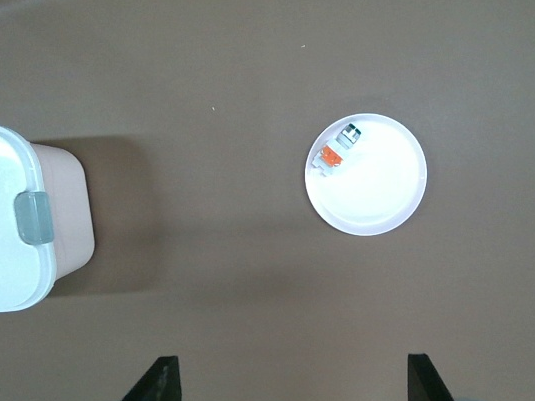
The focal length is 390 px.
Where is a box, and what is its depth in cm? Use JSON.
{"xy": [28, 221], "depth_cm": 47.5}
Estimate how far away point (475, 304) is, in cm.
62.4
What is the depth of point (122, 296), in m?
0.648
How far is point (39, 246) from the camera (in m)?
0.482
